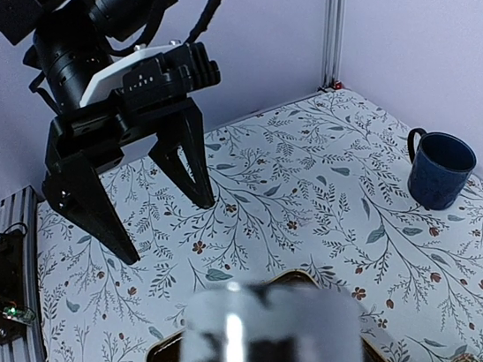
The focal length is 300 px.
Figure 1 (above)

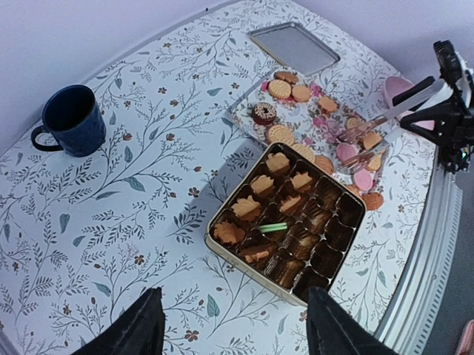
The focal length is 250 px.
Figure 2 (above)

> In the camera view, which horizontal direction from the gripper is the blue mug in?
Left.
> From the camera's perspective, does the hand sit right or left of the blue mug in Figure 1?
Left.
